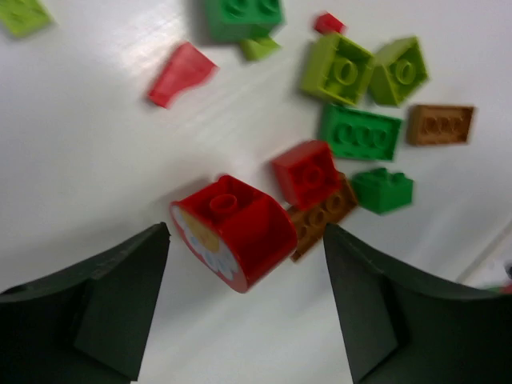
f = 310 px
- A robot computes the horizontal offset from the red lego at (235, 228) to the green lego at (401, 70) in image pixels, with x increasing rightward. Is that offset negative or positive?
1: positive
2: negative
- 1
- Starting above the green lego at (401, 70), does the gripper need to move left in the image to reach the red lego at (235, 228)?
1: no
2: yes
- 2
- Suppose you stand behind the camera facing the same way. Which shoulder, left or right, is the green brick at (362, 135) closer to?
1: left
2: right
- 2
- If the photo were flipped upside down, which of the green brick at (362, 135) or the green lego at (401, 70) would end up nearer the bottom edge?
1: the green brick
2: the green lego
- 2
